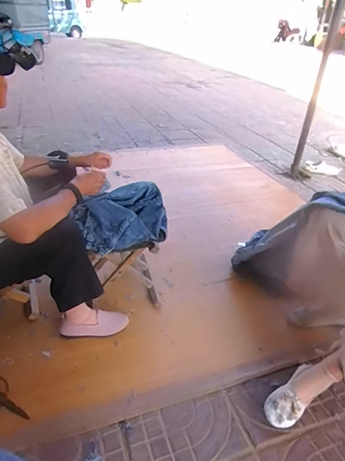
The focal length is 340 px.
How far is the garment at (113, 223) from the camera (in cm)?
112.9
